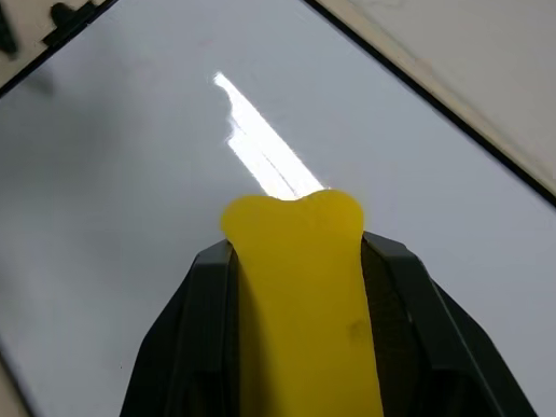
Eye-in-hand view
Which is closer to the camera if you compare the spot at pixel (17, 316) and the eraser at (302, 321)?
The eraser at (302, 321)
